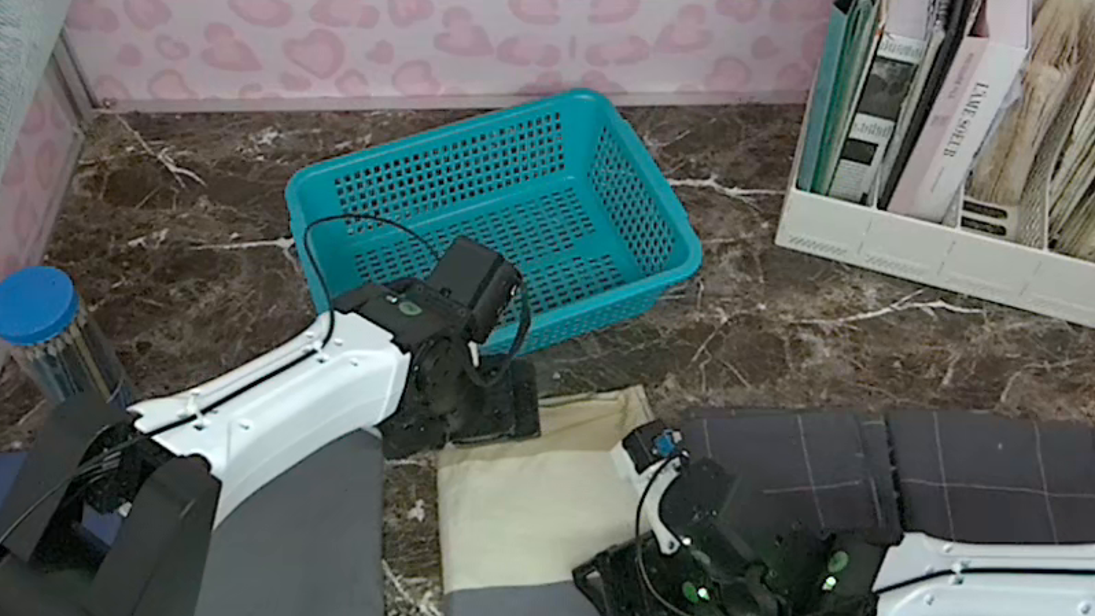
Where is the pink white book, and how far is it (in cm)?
(943, 161), 101.0 cm
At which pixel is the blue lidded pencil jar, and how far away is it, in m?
(34, 313), 0.808 m
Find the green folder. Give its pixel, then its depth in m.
(850, 39), 0.893 m
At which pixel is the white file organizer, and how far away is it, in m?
(999, 102), 0.948 m
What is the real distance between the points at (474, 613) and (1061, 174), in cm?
69.8
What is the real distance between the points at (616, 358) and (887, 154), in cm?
33.9
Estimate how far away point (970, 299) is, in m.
1.048
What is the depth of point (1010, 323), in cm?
103.3
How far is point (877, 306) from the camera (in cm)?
104.8
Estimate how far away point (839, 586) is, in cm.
64.4
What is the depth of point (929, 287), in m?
1.056
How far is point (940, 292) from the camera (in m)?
1.057
